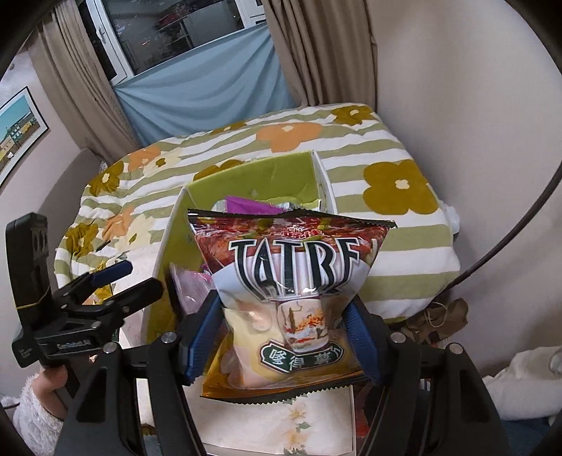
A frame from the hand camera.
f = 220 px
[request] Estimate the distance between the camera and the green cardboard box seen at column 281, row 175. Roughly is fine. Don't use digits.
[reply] thirty-six centimetres
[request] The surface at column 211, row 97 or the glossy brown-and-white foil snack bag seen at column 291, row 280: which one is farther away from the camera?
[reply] the surface at column 211, row 97
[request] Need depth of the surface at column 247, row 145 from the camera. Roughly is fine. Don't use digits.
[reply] ninety-one centimetres
